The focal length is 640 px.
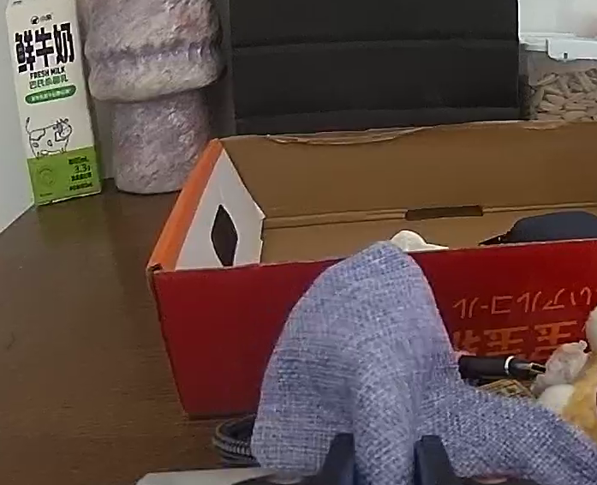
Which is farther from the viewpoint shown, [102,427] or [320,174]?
[320,174]

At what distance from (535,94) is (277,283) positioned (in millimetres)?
410

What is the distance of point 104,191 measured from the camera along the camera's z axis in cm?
62.9

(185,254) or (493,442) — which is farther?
(185,254)

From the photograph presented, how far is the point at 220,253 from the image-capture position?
0.338 metres

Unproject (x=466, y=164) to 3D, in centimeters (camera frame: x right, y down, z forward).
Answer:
(12.3, -5.8, 46.0)

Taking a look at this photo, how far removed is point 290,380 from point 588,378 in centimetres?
9.3

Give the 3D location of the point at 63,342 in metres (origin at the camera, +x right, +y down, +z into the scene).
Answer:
(-0.137, 0.055, 0.350)

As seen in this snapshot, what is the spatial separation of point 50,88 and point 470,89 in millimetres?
396

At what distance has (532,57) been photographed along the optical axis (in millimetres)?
538

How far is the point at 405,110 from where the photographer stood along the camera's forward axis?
1.840 feet

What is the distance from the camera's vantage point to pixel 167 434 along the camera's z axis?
10.45 inches

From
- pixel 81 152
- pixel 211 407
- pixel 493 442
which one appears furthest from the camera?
pixel 81 152

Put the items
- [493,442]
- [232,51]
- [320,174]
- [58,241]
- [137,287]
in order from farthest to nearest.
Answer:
[232,51] > [58,241] > [320,174] > [137,287] > [493,442]

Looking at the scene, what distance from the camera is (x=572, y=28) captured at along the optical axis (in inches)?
24.78

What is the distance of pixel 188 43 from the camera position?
21.75 inches

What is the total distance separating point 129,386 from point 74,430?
0.127 feet

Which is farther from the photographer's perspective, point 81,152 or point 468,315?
point 81,152

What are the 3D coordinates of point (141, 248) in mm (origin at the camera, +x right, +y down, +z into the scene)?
(-118, 4, 473)

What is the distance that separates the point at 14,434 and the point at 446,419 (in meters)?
0.214

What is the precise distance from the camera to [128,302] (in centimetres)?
39.3

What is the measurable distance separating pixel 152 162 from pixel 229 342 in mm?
373

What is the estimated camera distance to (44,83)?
22.75 inches
